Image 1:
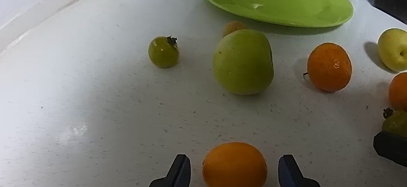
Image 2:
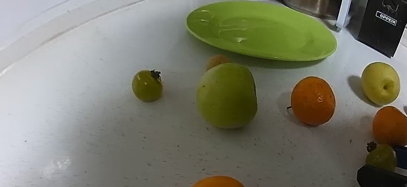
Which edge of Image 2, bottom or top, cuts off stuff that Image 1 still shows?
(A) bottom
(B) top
(A) bottom
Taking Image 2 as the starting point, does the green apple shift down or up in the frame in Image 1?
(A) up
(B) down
(A) up
